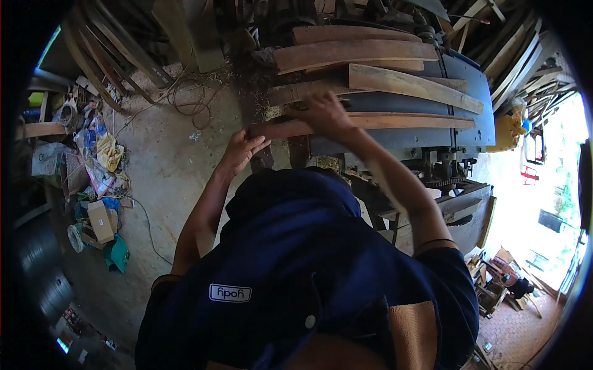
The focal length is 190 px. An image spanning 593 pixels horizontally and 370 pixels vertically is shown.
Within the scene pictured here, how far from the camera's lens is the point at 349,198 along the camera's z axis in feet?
1.344

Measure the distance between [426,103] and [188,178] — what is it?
1.412 metres

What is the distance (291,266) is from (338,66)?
1.541 ft

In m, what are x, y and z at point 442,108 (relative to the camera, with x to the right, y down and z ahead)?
(0.514, -0.287, 0.512)

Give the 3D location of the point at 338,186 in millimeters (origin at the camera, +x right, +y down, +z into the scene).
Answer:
(79, 0, 417)

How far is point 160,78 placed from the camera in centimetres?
95.8

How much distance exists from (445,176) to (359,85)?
62.0cm

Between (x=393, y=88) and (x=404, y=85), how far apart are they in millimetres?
45

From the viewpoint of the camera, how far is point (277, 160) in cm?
123.7

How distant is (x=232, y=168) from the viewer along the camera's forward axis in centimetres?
39.4

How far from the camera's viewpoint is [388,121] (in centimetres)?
47.2

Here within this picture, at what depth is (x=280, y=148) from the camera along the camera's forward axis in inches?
48.42

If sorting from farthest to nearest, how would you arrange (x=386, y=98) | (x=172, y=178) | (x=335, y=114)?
(x=172, y=178) → (x=386, y=98) → (x=335, y=114)

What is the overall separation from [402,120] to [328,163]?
2.628 ft

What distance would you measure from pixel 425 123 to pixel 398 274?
0.534 meters

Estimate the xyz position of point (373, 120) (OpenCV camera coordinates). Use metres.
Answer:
(0.192, -0.178, 0.465)

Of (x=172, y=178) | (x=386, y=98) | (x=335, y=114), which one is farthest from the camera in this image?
(x=172, y=178)

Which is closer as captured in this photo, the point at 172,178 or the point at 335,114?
the point at 335,114

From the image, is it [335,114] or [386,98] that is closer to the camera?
[335,114]

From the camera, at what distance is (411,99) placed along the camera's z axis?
0.489 meters

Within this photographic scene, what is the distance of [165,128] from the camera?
3.478ft

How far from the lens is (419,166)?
65.4 cm
